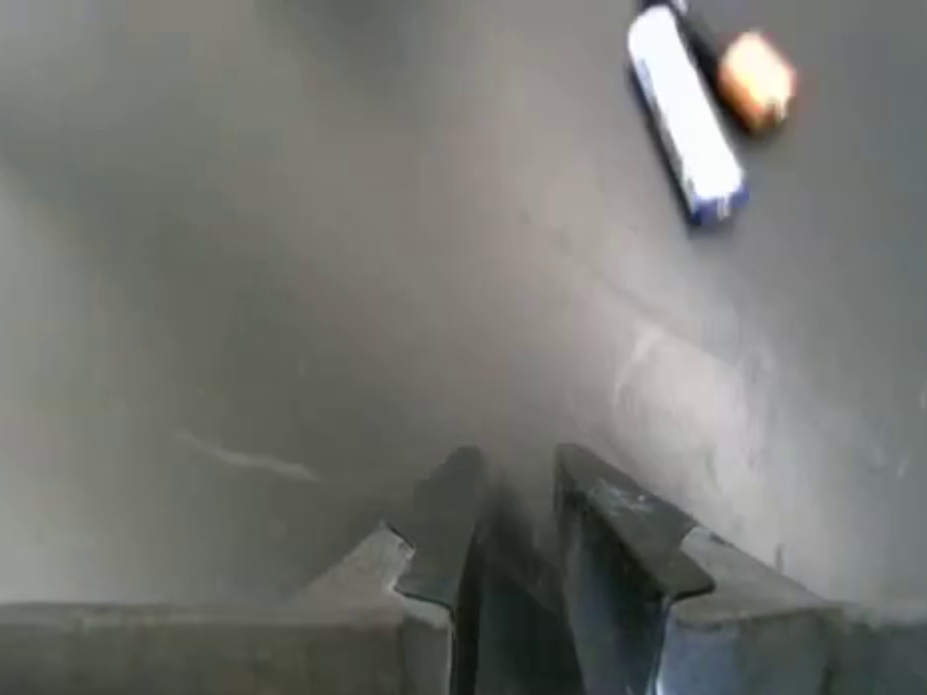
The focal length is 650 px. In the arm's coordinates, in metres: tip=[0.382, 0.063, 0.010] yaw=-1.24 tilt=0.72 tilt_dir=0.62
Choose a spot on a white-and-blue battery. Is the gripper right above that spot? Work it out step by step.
White-and-blue battery: at (682, 84)
Spot straight below the gripper: (522, 484)
Gap right in the picture ≈ 0.035 m
Gap up in the picture ≈ 0.074 m
Picture right, in the arm's axes = (cos(yaw), sin(yaw)) = (cos(-1.24), sin(-1.24)) = (0.325, -0.946)
Picture up, in the arm's axes = (-sin(yaw), cos(yaw)) = (0.946, 0.325)
Move = gap right × picture right + gap up × picture up = 0.035 × (0.325, -0.946) + 0.074 × (0.946, 0.325) = (0.081, -0.009) m
Goal = tip + move = (0.382, 0.063) + (0.081, -0.009) = (0.463, 0.054) m
Length of the move = √(0.081² + (-0.009)²) = 0.081 m
Lined up (within 0.02 m)? 0.081 ≥ 0.02, so no
